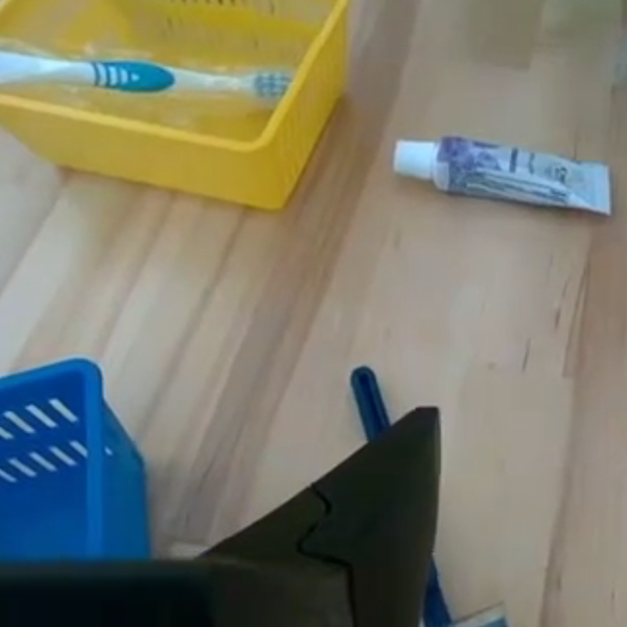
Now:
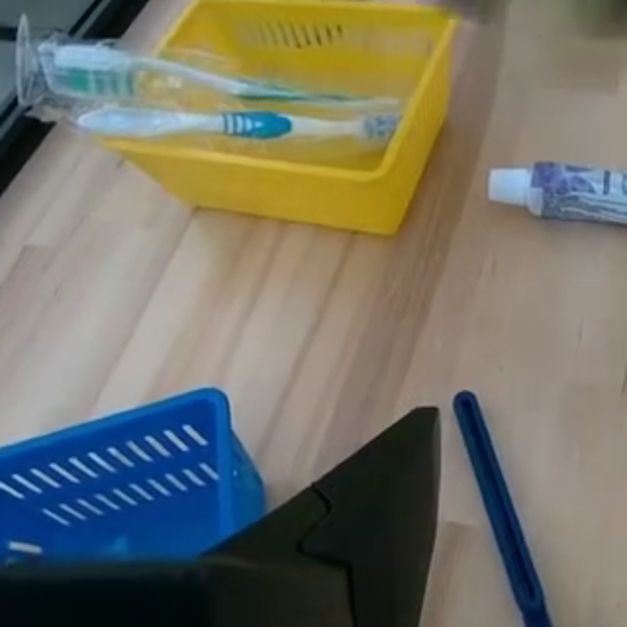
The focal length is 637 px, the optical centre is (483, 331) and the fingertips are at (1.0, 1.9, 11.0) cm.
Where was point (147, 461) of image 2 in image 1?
[7, 438]
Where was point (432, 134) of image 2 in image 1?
[327, 101]
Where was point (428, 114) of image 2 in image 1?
[321, 80]
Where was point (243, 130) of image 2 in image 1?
[117, 82]
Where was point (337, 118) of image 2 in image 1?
[224, 73]
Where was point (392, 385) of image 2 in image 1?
[288, 358]
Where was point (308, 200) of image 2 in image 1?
[190, 162]
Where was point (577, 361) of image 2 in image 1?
[478, 338]
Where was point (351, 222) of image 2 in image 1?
[234, 193]
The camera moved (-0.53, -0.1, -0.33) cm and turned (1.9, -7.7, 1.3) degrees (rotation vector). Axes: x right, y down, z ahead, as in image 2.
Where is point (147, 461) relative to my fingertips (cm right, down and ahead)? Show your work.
In image 1: (7, 438)
Lens distortion: small, but the shift is too small to rely on once the turn is undone
Estimated depth ≈ 23.1 cm
Right of the camera = (x − centre x) × depth / focal length = (147 − 483) × 23.1 / 637 = -12.2 cm
Down from the camera = (y − centre y) × depth / focal length = (461 − 331) × 23.1 / 637 = 4.7 cm
Offset = (right, down, depth) − fingertips = (-12.2, 4.7, 23.1) − (1.0, 1.9, 11.0) = (-13.2, 2.8, 12.1) cm
Is that point where the fingertips would close? no
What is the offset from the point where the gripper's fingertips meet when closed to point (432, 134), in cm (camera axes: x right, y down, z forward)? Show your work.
In image 1: (327, 101)
Lens distortion: small, but the shift is too small to rely on once the turn is undone
Estimated depth ≈ 32.8 cm
Right of the camera = (x − centre x) × depth / focal length = (432 − 483) × 32.8 / 637 = -2.6 cm
Down from the camera = (y − centre y) × depth / focal length = (134 − 331) × 32.8 / 637 = -10.1 cm
Offset = (right, down, depth) − fingertips = (-2.6, -10.1, 32.8) − (1.0, 1.9, 11.0) = (-3.6, -12.0, 21.8) cm
Is that point where the fingertips would close? no
